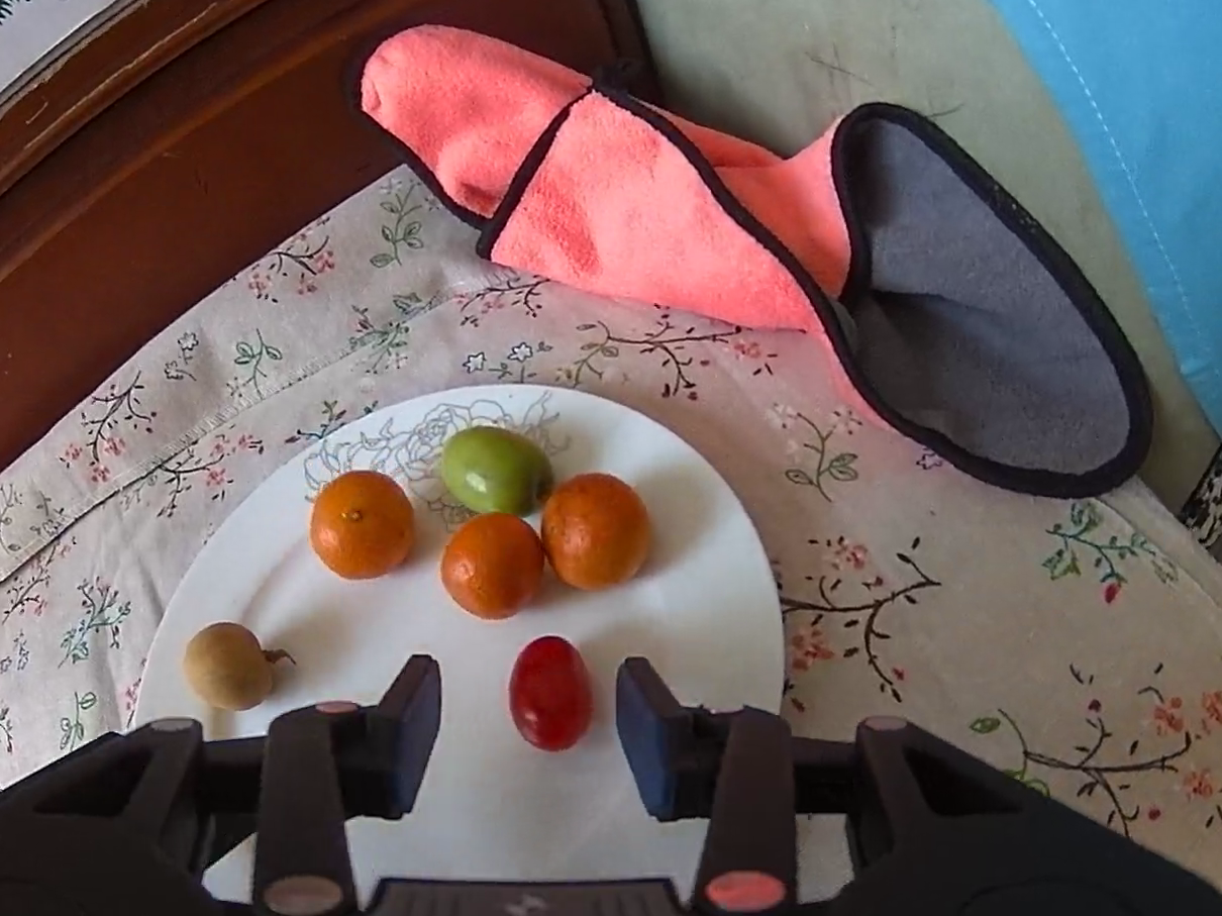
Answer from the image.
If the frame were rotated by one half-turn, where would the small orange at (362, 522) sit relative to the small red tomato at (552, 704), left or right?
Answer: right
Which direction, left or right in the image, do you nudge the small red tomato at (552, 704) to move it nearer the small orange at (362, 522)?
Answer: left
